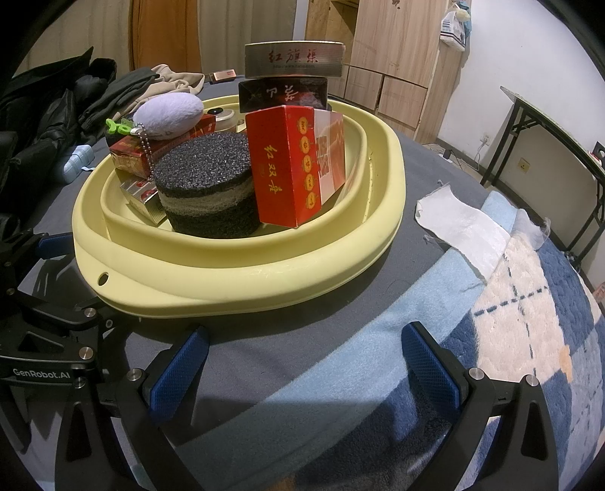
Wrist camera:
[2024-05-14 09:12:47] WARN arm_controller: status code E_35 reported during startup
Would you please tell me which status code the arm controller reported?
E_35

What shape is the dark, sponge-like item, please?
A short, thick cylinder.

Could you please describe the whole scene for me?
A pale yellow basin holding several boxes, a dark sponge-like item and a soft lilac item sits on a grey surface in a room. A patterned blanket lies to the right and dark clothing to the left, with a wooden cabinet and a table in the background. The two jaws of a black gripper with blue pads are visible in the foreground.

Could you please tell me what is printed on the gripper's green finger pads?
The gripper's finger pads are blue rather than green, and no print is visible on them.

Guess how far the tall red box at [291, 166] is from the lens. In millimetres, please.
90mm.

